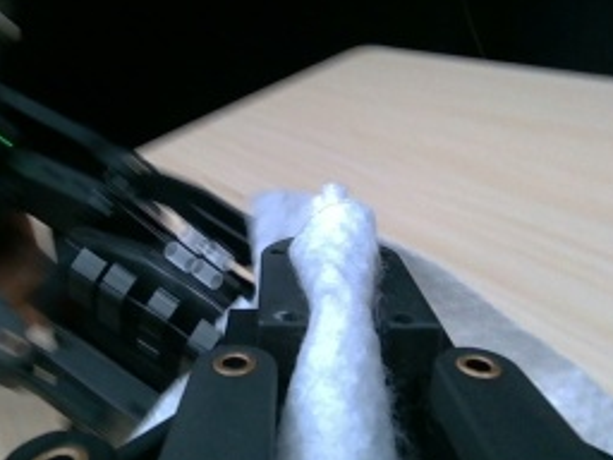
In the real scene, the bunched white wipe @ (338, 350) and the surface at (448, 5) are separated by 1.38 meters, point to point.
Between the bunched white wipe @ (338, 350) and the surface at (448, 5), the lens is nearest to the bunched white wipe @ (338, 350).
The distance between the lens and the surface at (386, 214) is 0.35 meters.
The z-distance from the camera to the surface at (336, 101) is 0.53 meters.
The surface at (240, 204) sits 0.39 meters from the camera.
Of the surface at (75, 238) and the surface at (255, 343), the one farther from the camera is the surface at (75, 238).
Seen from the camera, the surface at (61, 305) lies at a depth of 0.15 meters.
